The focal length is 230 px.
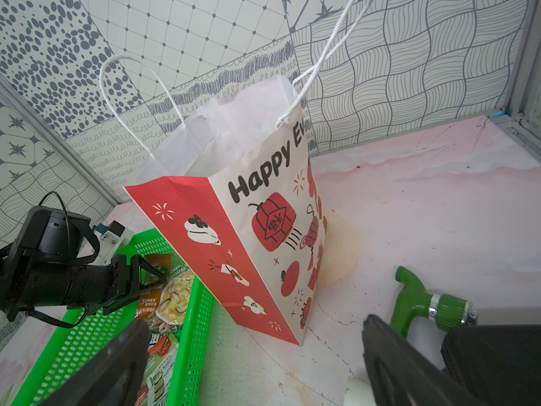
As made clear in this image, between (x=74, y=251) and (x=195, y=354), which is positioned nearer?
(x=195, y=354)

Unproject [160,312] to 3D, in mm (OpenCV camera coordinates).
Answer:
(-198, 182, 395)

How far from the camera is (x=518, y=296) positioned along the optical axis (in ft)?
0.920

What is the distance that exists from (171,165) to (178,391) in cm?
22.8

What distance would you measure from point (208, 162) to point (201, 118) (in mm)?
62

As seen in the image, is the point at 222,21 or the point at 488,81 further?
the point at 488,81

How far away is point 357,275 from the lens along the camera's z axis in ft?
1.160

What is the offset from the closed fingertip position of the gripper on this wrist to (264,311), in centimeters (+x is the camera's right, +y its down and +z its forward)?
(-0.2, 7.9, 19.4)

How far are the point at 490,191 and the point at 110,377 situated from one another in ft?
1.633

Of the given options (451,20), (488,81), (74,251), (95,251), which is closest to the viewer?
(74,251)

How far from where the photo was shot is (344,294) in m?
0.342

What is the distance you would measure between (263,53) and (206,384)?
0.572 metres

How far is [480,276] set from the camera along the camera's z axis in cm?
30.4

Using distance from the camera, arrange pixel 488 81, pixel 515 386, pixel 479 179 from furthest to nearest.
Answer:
pixel 488 81
pixel 479 179
pixel 515 386

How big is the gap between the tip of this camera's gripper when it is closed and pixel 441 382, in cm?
6.1

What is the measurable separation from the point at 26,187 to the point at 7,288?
58.4 cm

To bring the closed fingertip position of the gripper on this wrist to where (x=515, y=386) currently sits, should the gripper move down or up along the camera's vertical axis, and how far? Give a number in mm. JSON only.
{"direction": "down", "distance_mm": 80}

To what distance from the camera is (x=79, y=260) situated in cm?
31.7

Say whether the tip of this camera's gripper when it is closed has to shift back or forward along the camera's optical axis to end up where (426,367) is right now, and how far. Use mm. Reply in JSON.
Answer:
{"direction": "back", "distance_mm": 25}

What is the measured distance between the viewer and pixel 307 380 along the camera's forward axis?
0.286 m

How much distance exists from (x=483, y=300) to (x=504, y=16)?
0.460 metres

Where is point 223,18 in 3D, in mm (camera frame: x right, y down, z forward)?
(-98, -355, 454)

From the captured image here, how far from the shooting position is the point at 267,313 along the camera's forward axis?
0.934 feet

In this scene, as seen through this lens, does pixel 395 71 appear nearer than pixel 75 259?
No

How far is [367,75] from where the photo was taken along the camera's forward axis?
1.645 ft

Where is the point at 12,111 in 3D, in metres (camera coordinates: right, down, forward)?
(-0.778, -0.255, 0.614)

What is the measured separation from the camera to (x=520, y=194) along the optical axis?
1.174 feet
